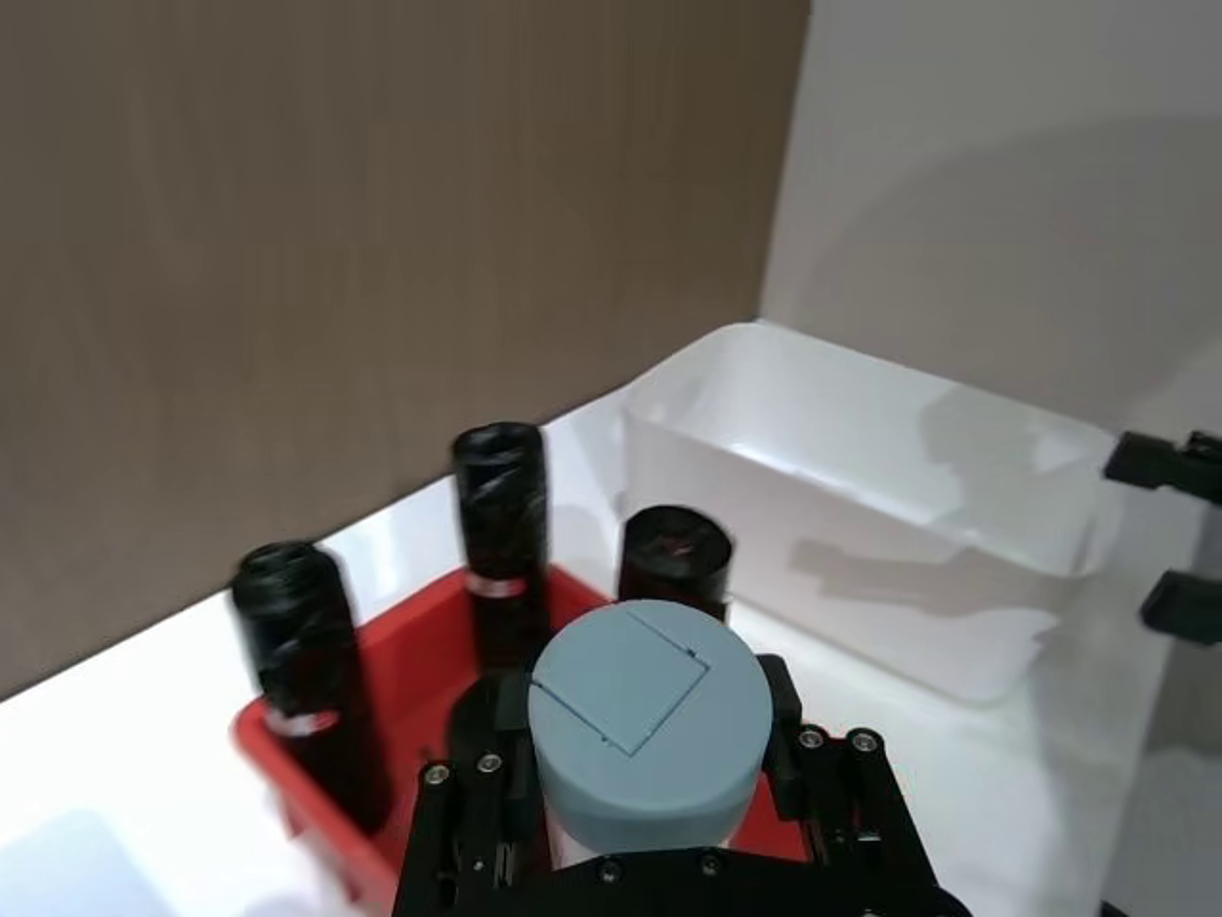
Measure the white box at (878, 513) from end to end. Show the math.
Actual span ≈ 26.8 cm
Edge pixels: (625, 428), (1079, 580)
Apparent span = √((1079 - 625)² + (580 - 428)²) = 479 px
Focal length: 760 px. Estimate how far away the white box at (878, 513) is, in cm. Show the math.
Distance = focal length × actual span / apparent span = 760 × 26.8 / 479 = 42.5 cm
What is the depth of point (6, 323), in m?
0.350
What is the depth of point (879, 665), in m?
0.462
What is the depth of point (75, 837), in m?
0.358
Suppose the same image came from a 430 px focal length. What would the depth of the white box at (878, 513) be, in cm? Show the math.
Distance = focal length × actual span / apparent span = 430 × 26.8 / 479 = 24.1 cm
